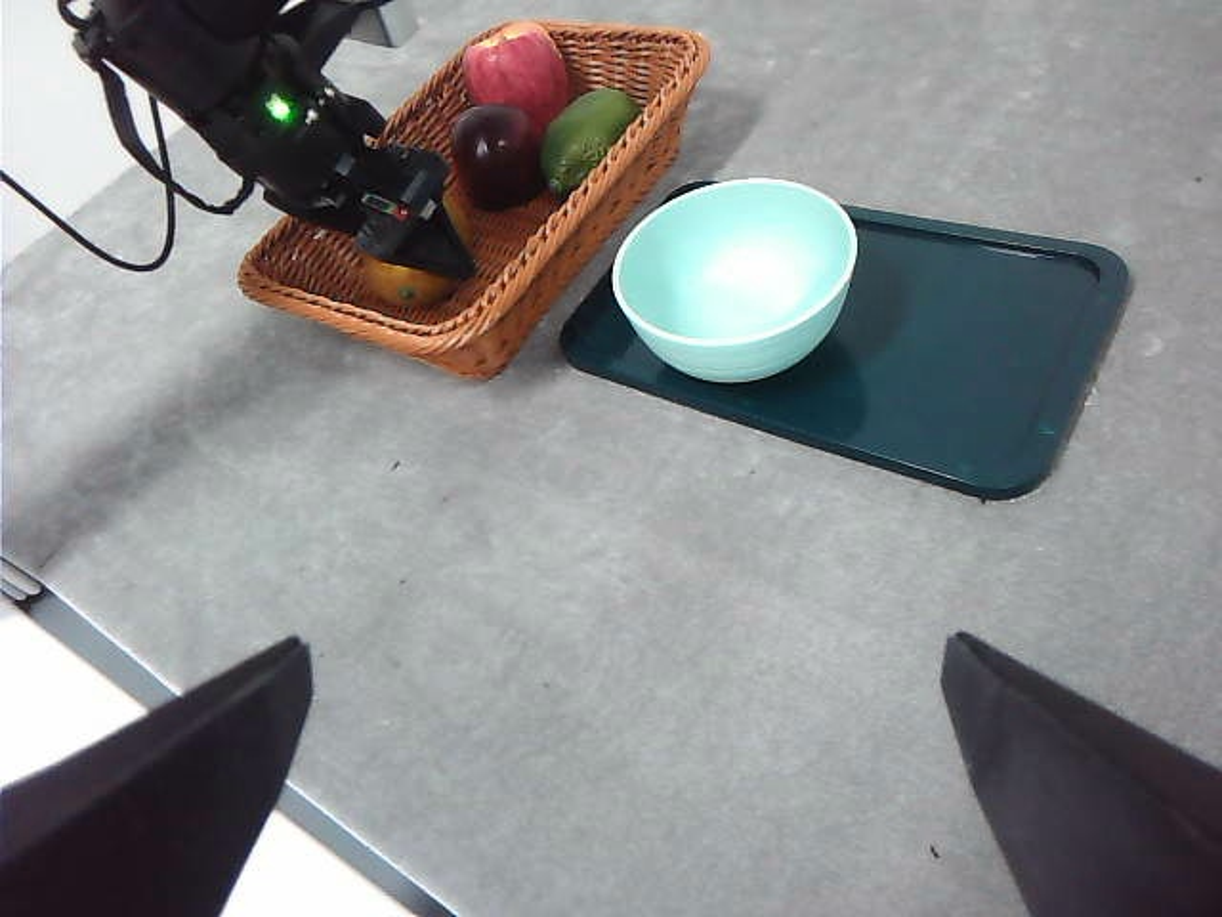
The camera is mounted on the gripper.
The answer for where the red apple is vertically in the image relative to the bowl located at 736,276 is up.
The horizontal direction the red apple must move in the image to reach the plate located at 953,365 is right.
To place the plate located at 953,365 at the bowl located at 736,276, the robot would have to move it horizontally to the left in the image.
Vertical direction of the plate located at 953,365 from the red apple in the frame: down
